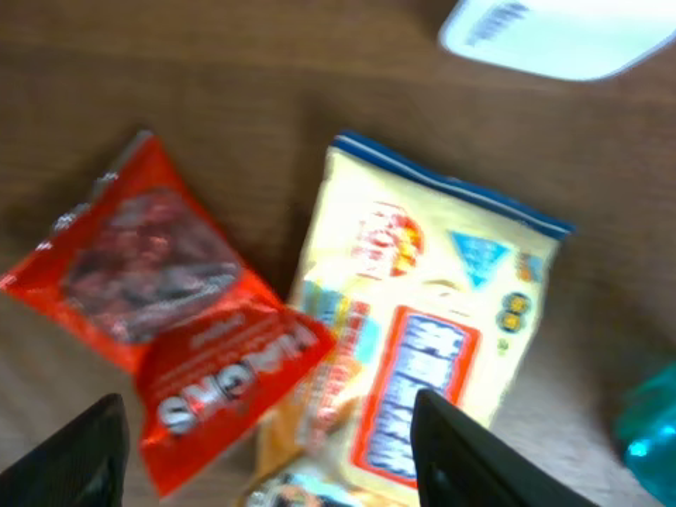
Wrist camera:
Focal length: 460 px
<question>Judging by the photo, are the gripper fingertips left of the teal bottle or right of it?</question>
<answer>left</answer>
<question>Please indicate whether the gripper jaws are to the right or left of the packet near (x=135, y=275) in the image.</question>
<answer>right</answer>
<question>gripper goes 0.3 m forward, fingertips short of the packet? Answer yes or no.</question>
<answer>no</answer>
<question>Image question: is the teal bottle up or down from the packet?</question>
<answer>down</answer>
